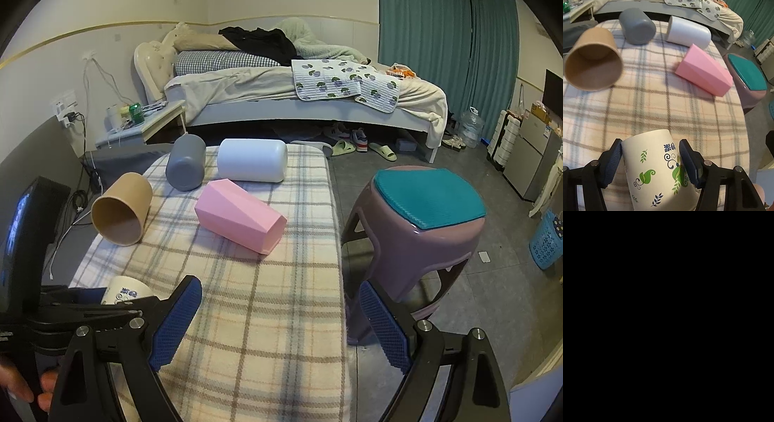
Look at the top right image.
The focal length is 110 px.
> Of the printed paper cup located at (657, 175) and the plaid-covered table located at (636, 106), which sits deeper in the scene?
The plaid-covered table
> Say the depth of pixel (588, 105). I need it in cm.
14.4 cm
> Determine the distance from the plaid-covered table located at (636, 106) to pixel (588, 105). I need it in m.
0.079 m
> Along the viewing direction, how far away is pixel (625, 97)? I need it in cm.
16.6 cm
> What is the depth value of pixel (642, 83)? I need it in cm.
18.6 cm
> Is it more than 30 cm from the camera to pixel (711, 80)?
No
